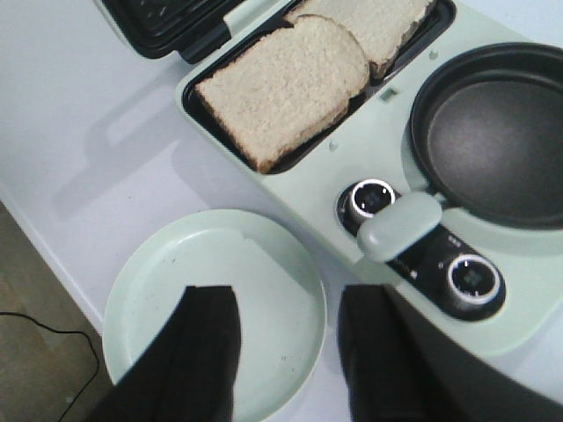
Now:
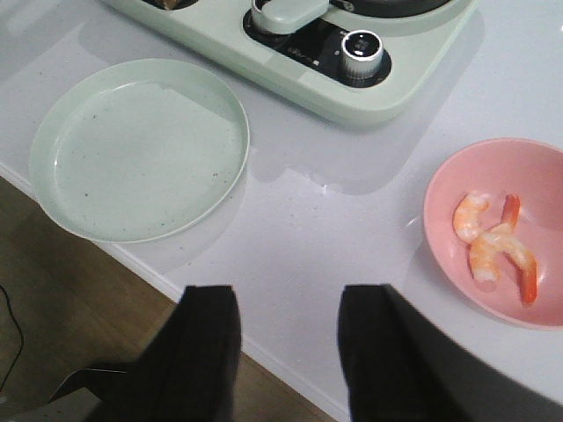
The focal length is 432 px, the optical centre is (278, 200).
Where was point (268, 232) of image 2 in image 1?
out of view
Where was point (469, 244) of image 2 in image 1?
out of view
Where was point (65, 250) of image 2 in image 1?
hidden
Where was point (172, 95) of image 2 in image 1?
[253, 247]
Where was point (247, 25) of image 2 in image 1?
[342, 210]
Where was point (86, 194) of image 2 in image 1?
hidden
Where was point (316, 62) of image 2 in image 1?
[413, 274]
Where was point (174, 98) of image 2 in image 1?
[255, 251]
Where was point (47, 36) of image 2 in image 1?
[143, 150]
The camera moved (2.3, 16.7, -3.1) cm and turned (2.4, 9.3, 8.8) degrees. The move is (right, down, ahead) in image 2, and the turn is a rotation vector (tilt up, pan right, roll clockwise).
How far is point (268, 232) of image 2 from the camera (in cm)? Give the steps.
Same point in image 1: out of view, so can't triangulate
Depth ≈ 35.4 cm
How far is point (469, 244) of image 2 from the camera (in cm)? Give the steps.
Same point in image 1: out of view, so can't triangulate
Depth ≈ 33.3 cm
